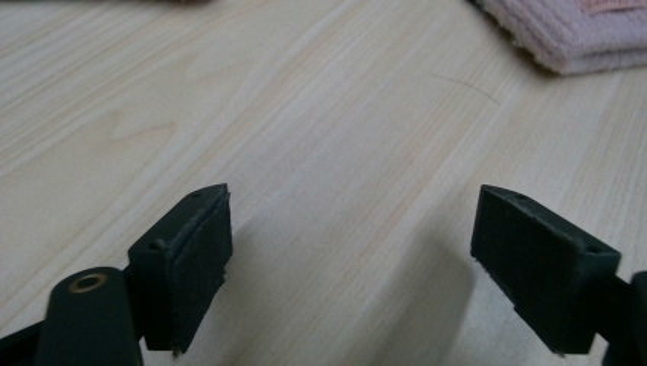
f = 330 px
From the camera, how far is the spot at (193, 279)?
6.9 centimeters.
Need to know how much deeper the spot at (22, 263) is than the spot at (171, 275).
4.2 centimeters.
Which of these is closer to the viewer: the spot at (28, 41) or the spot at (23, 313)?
The spot at (23, 313).
